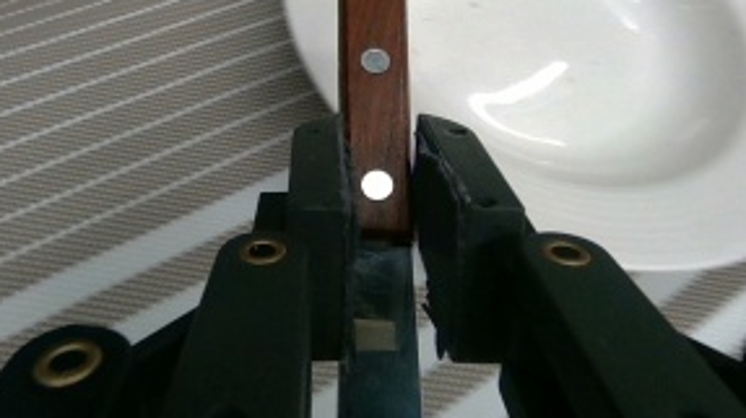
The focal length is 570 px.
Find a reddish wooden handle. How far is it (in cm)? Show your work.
Position in the image: (373, 81)
Edges: (343, 54), (408, 52)
Size in the image = sqrt((408 - 343)^2 + (54 - 52)^2) = 65 px
Real size: about 1.2 cm
Depth = focal length * real size / size in the image = 570 * 1.2 / 65 = 10.5 cm
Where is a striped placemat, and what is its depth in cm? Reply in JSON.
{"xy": [102, 94], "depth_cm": 20.4}
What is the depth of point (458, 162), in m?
0.087
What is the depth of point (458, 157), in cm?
8.9
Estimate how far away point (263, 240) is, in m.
0.071
